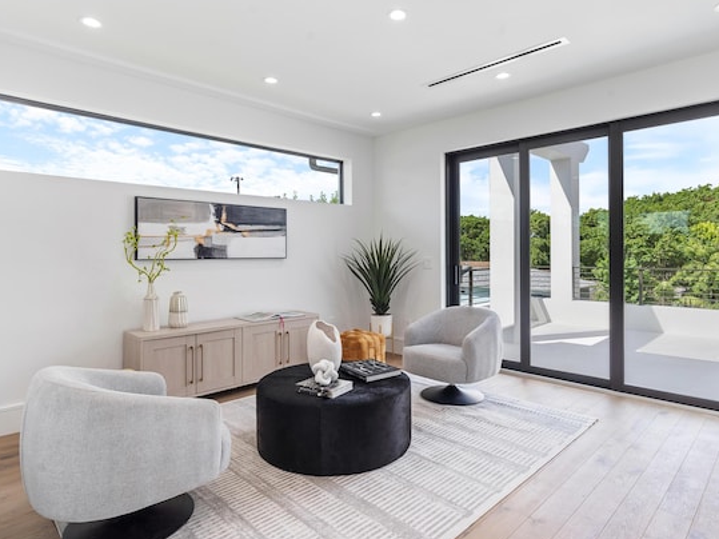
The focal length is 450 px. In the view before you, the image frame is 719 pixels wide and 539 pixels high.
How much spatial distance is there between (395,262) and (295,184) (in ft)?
5.02

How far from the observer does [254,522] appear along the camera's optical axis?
6.96 feet

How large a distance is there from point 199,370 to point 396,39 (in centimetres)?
299

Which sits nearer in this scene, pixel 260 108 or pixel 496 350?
pixel 496 350

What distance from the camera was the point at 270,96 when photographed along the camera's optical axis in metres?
4.37

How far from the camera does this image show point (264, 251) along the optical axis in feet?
15.3

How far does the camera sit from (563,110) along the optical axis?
4166 mm

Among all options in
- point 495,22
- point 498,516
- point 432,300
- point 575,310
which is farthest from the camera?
point 432,300

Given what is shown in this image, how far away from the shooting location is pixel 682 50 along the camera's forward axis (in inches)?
131

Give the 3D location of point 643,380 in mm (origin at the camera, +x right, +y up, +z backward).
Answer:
(2434, -953, -3838)

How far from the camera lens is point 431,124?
17.3 ft

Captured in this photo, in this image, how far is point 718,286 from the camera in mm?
3444

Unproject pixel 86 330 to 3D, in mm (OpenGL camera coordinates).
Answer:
(-2125, -471, -3582)

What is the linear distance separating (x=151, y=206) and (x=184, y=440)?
2.50 meters

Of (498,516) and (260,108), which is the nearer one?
(498,516)

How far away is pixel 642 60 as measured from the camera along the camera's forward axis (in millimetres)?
3505

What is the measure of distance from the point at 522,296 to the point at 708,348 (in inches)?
62.0

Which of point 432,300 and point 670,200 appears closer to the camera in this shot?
point 670,200

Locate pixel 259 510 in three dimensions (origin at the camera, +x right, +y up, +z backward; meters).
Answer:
(-0.48, -1.16, -2.22)

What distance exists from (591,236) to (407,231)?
2081mm

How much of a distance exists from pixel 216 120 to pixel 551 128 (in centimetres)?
318

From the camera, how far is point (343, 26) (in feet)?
9.84

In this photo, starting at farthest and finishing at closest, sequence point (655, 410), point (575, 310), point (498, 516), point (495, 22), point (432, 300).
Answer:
point (432, 300) > point (575, 310) > point (655, 410) > point (495, 22) > point (498, 516)
